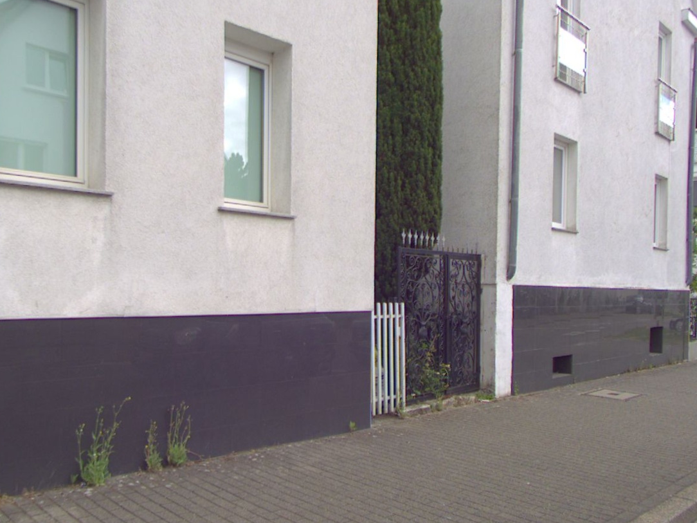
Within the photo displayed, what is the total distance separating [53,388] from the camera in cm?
396

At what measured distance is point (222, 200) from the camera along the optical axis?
5.46m

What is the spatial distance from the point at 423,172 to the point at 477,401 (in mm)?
2811

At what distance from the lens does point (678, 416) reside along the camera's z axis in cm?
789

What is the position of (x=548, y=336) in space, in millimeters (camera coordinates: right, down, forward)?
(2901, 1077, 9833)

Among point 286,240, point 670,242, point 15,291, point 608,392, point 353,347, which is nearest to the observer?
point 15,291

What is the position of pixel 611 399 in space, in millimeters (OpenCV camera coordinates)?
(3433, 1771, 8917)

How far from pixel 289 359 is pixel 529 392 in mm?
4740

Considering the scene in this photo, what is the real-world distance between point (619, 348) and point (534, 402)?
14.2ft

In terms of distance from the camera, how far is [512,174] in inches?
357

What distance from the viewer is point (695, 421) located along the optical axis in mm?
7657

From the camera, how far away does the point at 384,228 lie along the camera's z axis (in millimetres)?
7999

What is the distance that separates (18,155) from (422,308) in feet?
17.9

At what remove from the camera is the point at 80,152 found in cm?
441

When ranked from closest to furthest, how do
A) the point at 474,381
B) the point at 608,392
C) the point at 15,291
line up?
the point at 15,291, the point at 474,381, the point at 608,392

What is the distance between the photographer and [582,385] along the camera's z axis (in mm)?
10087

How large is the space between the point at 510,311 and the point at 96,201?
624cm

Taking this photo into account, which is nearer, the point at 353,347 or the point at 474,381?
the point at 353,347

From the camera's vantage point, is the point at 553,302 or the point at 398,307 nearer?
the point at 398,307

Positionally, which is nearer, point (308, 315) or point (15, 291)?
point (15, 291)

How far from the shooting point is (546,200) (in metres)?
9.84

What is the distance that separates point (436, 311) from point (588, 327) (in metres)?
3.92

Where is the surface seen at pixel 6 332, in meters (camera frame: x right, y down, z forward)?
(-2.16, 0.43, 3.77)
